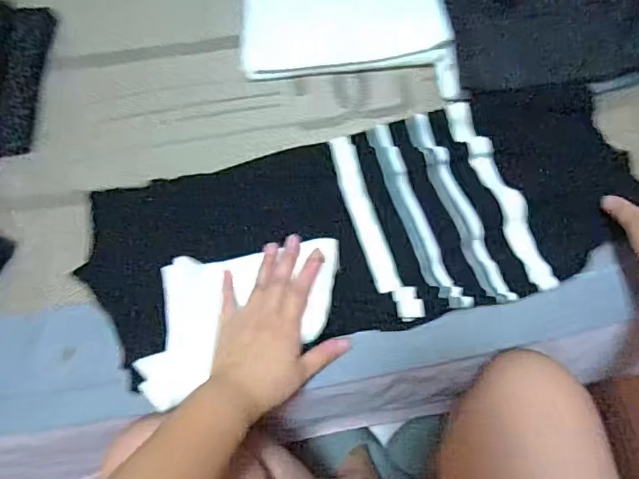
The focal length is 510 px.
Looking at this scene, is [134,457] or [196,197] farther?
[196,197]

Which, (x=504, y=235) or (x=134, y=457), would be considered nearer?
(x=134, y=457)

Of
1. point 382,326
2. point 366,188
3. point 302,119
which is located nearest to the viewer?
point 382,326

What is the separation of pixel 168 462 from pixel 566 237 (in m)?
0.430

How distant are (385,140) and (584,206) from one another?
9.10 inches

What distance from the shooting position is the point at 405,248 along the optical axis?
0.535 metres

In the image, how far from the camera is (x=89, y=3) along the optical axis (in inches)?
29.42

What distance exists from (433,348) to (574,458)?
0.169 meters

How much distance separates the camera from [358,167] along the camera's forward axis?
1.896ft

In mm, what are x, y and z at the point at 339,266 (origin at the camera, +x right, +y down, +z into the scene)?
(22, 29, 544)

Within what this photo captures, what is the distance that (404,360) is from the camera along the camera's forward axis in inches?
21.41

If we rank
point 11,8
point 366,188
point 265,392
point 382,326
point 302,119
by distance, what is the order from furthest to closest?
point 11,8
point 302,119
point 366,188
point 382,326
point 265,392

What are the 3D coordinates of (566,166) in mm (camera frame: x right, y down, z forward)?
(278, -82, 549)

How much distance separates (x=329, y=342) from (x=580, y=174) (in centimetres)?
33.0

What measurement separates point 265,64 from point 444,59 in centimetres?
22.3

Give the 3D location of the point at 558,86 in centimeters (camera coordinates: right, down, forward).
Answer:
(28.4, -18.1, 58.4)

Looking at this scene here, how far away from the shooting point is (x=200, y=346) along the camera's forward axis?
1.667ft

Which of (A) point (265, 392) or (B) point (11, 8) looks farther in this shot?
(B) point (11, 8)

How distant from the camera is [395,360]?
540 mm

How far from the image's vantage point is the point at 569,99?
1.895 feet

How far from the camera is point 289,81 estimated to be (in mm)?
653

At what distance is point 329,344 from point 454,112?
29.7 cm

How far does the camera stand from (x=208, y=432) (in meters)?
0.410
